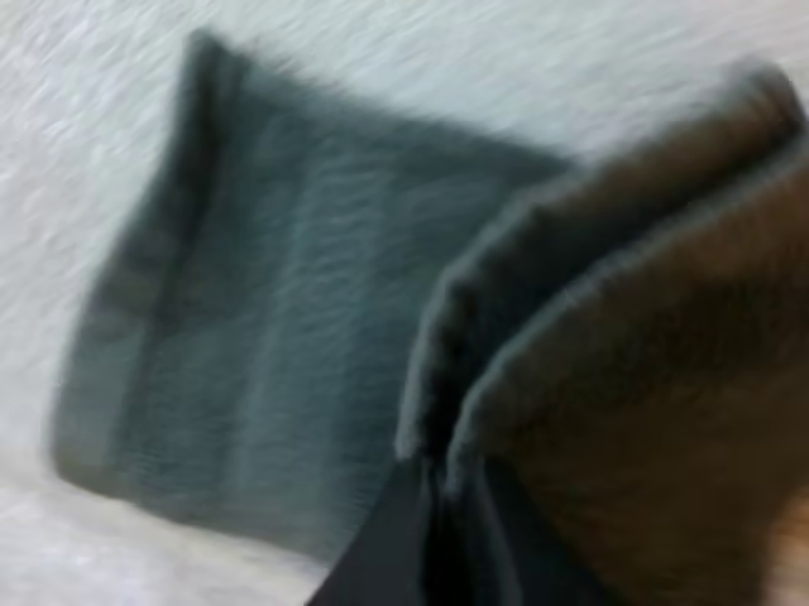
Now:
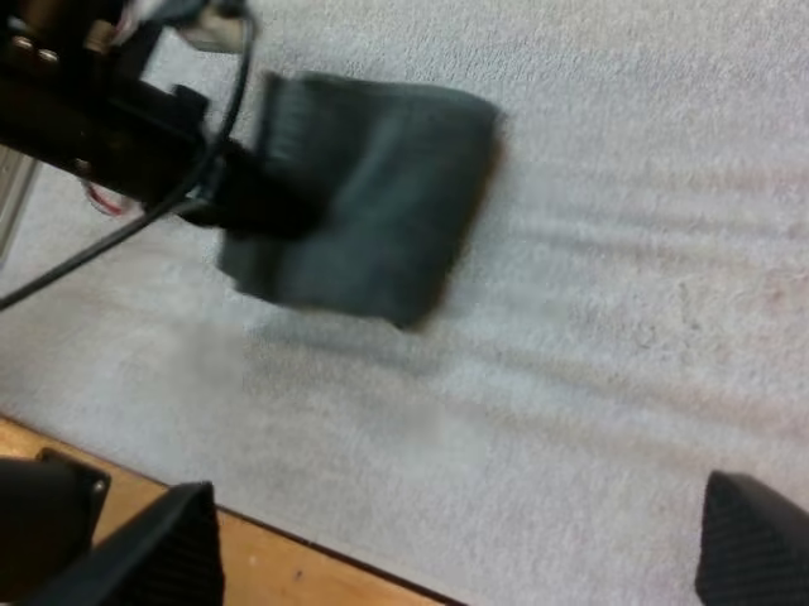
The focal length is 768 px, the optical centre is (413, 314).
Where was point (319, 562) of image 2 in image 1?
out of view
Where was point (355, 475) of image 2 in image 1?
out of view
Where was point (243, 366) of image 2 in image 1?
out of view
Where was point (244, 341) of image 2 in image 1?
out of view
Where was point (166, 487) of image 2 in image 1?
out of view
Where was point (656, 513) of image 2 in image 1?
out of view
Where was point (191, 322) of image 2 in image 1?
out of view
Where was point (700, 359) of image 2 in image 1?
out of view
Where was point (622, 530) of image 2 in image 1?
out of view
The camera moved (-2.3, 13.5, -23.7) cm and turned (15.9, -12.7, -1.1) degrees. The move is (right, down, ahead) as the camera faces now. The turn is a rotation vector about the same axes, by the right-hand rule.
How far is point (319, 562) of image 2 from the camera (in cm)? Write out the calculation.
Match in image 1: out of view, so can't triangulate
Depth by eye ≈ 44.9 cm
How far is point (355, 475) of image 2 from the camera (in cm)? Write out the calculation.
Match in image 1: out of view, so can't triangulate
Depth by eye ≈ 45.5 cm
